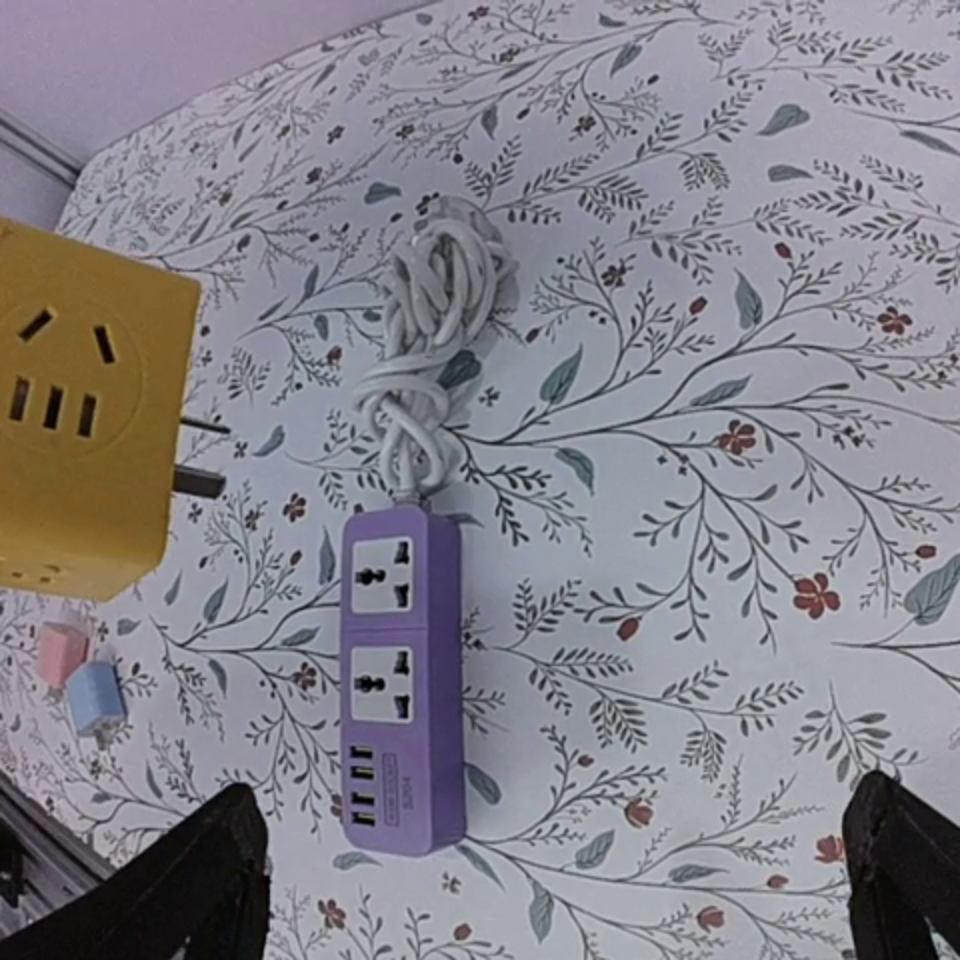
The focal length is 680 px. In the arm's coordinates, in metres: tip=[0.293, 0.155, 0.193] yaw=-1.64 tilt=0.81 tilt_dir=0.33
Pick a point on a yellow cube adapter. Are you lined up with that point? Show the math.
Yellow cube adapter: pixel (49, 341)
Going straight down, the gripper lands at: (730, 728)
Offset right in the image ≈ -0.070 m
Offset up in the image ≈ 0.075 m
Image right, in the arm's axes = (cos(yaw), sin(yaw)) = (cos(-1.64), sin(-1.64)) = (-0.069, -0.998)
Image up, in the arm's axes = (-sin(yaw), cos(yaw)) = (0.998, -0.069)
Move = offset right × image right + offset up × image up = -0.070 × (-0.069, -0.998) + 0.075 × (0.998, -0.069) = (0.080, 0.065) m
New position = tip + move = (0.293, 0.155) + (0.080, 0.065) = (0.373, 0.220) m
Length of the move = √(0.080² + 0.065²) = 0.103 m
Lined up (within 0.02 m)? 0.103 ≥ 0.02, so no
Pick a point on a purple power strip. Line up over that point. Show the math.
Purple power strip: pixel (399, 601)
Going straight down, the gripper lands at: (730, 728)
Offset right in the image ≈ -0.136 m
Offset up in the image ≈ 0.060 m
Image right, in the arm's axes = (cos(yaw), sin(yaw)) = (cos(-1.64), sin(-1.64)) = (-0.069, -0.998)
Image up, in the arm's axes = (-sin(yaw), cos(yaw)) = (0.998, -0.069)
Move = offset right × image right + offset up × image up = -0.136 × (-0.069, -0.998) + 0.060 × (0.998, -0.069) = (0.069, 0.132) m
New position = tip + move = (0.293, 0.155) + (0.069, 0.132) = (0.362, 0.287) m
Length of the move = √(0.069² + 0.132²) = 0.149 m
Lined up to begin with (within 0.02 m)? 0.149 ≥ 0.02, so no
